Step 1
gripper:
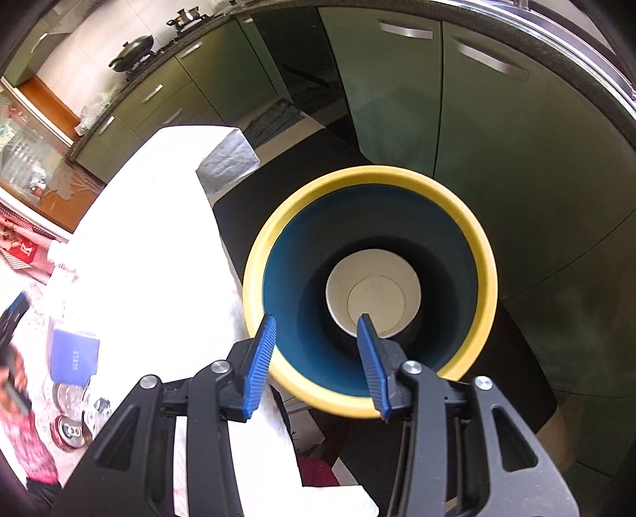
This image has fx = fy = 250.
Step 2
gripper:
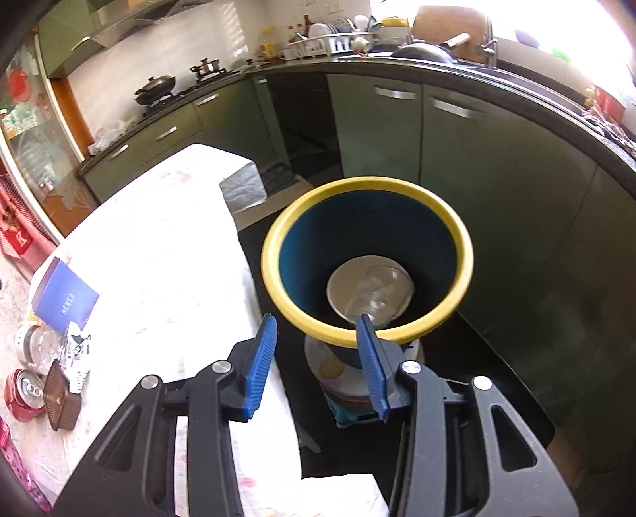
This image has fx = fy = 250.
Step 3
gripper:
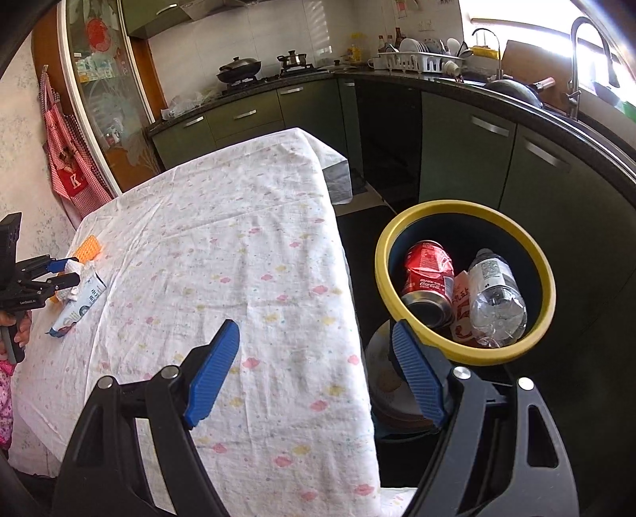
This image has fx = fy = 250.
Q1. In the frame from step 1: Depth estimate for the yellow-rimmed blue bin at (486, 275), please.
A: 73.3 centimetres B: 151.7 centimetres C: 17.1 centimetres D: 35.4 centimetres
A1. C

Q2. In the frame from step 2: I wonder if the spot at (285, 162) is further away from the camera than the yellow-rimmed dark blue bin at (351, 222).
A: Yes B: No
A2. A

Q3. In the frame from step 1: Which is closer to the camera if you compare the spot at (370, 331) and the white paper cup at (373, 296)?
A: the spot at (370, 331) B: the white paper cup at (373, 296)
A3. A

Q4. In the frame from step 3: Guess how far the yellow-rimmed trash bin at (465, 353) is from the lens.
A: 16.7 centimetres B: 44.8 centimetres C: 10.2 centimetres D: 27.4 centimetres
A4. A

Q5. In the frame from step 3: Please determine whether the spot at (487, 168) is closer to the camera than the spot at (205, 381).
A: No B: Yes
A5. A

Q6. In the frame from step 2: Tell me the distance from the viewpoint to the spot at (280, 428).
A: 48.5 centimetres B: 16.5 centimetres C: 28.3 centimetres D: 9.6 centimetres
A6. B

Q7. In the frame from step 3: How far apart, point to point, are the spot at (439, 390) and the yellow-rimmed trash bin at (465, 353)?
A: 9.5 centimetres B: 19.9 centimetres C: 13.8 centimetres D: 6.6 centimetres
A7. C

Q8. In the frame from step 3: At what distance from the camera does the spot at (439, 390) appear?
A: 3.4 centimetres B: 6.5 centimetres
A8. B

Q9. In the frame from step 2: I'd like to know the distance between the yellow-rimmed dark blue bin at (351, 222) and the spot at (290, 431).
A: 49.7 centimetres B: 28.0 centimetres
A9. B

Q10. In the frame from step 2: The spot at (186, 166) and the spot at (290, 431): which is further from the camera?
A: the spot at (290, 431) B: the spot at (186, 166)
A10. B

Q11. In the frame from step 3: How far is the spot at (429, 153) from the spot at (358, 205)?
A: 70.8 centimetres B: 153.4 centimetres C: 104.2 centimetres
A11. A

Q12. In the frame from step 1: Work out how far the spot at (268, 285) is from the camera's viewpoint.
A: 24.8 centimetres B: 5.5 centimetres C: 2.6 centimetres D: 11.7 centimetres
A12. A

